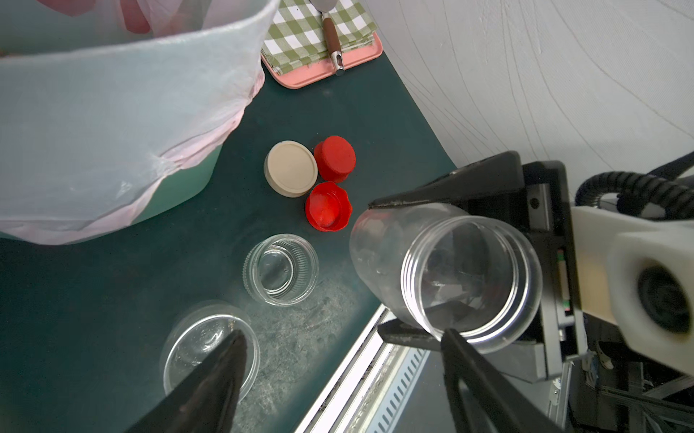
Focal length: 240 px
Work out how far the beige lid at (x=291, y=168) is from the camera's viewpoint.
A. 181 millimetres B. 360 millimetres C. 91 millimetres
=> B
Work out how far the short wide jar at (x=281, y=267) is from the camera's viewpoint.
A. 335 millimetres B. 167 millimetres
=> A
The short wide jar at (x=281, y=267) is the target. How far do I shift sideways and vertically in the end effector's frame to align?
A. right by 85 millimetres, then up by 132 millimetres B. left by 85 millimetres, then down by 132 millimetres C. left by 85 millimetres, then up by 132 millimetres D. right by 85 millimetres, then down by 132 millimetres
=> B
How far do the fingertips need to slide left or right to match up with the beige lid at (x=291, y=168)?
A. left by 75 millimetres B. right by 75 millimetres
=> A
